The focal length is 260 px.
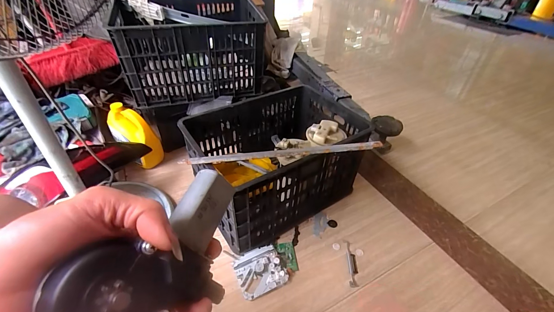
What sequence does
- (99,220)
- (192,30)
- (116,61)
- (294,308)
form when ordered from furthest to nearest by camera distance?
(116,61)
(192,30)
(294,308)
(99,220)

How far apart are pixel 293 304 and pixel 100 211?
0.62 m

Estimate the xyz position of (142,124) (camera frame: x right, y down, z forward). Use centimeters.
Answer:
(-47.4, -11.1, 93.1)

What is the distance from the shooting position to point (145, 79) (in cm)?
85.4

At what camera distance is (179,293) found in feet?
0.62

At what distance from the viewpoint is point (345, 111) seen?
33.16 inches

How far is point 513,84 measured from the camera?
1.69 m

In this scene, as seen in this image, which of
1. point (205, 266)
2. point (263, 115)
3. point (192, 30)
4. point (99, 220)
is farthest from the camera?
point (263, 115)

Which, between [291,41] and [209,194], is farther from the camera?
[291,41]

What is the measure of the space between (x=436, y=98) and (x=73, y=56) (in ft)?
5.77

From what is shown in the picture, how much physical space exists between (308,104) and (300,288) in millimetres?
637

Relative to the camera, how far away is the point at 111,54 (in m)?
1.11

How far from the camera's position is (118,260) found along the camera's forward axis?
163mm

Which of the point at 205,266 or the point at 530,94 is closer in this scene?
the point at 205,266

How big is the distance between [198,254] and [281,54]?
65.46 inches

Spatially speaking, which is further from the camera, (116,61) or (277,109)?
(116,61)

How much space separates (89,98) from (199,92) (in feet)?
1.61

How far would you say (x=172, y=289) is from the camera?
7.27 inches

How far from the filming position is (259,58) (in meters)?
0.94

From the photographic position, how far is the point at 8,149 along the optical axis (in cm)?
77.1

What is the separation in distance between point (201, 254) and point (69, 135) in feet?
3.00

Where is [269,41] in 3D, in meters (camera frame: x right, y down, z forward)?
(-0.050, -0.727, 1.672)

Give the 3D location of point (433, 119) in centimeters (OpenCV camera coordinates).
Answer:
(80.2, -18.9, 135.4)
